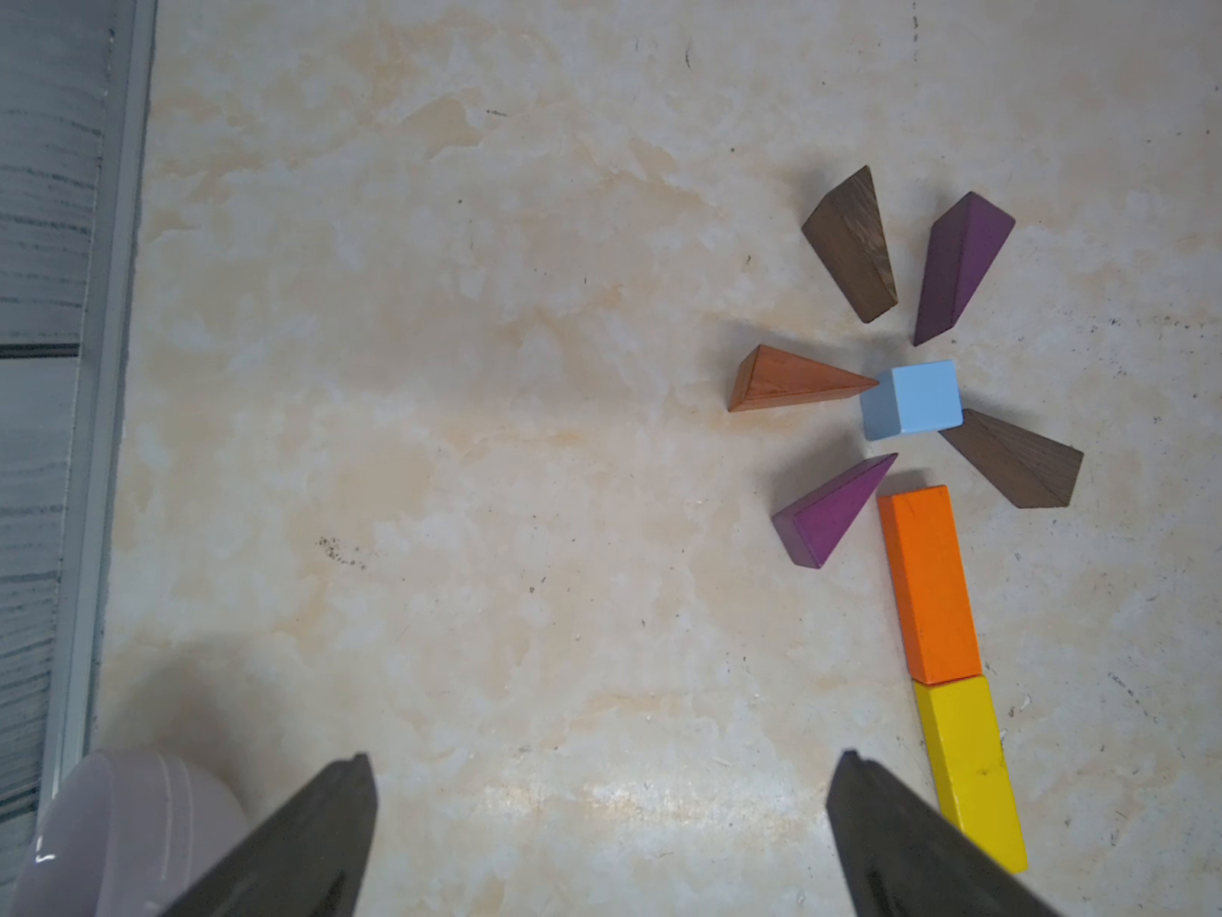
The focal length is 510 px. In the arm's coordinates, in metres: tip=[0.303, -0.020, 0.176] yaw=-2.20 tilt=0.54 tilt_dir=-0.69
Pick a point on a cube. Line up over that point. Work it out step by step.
Cube: at (913, 398)
Going straight down, the gripper lands at: (578, 617)
Error right in the image ≈ 0.154 m
Error up in the image ≈ 0.097 m
Image right, in the arm's axes = (cos(yaw), sin(yaw)) = (cos(-2.20), sin(-2.20)) = (-0.589, -0.808)
Image up, in the arm's axes = (-sin(yaw), cos(yaw)) = (0.808, -0.589)
Move = error right × image right + error up × image up = 0.154 × (-0.589, -0.808) + 0.097 × (0.808, -0.589) = (-0.012, -0.182) m
Target = tip + move = (0.303, -0.020) + (-0.012, -0.182) = (0.291, -0.202) m
Distance to move = √((-0.012)² + (-0.182)²) = 0.182 m
Lined up already (within 0.02 m)? 0.182 ≥ 0.02, so no
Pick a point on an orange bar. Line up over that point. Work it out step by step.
Orange bar: at (928, 583)
Going straight down, the gripper lands at: (578, 617)
Error right in the image ≈ 0.169 m
Error up in the image ≈ 0.017 m
Image right, in the arm's axes = (cos(yaw), sin(yaw)) = (cos(-2.20), sin(-2.20)) = (-0.589, -0.808)
Image up, in the arm's axes = (-sin(yaw), cos(yaw)) = (0.808, -0.589)
Move = error right × image right + error up × image up = 0.169 × (-0.589, -0.808) + 0.017 × (0.808, -0.589) = (-0.086, -0.147) m
Target = tip + move = (0.303, -0.020) + (-0.086, -0.147) = (0.217, -0.167) m
Distance to move = √((-0.086)² + (-0.147)²) = 0.170 m
Lined up already (within 0.02 m)? 0.170 ≥ 0.02, so no
